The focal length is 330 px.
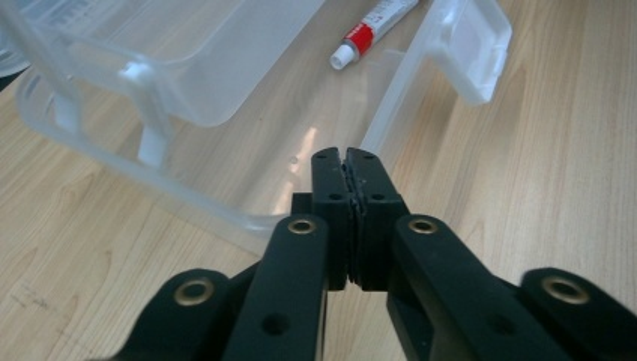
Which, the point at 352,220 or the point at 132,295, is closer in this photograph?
the point at 352,220

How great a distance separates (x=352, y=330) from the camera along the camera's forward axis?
0.18 meters

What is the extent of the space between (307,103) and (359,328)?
0.18 metres

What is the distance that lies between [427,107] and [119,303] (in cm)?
25.9

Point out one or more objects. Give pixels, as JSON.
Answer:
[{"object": "red band", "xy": [362, 36]}, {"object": "clear inner tray", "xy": [187, 68]}]

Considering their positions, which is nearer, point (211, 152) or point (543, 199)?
point (543, 199)

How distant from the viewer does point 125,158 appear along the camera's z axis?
0.27 meters

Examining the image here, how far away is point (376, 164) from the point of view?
0.11 meters

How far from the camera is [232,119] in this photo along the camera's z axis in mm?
275

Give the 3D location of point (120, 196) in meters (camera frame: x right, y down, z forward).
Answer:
(-0.154, 0.012, 0.253)

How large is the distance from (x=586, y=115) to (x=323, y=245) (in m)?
0.26

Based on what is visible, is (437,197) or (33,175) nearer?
(437,197)

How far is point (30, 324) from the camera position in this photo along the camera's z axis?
0.698 feet

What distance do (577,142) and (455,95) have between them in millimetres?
88

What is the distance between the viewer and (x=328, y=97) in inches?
10.76

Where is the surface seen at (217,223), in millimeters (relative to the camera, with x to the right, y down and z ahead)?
(-72, 30, 230)

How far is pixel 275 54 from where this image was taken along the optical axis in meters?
0.30

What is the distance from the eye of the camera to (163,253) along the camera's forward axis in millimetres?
225
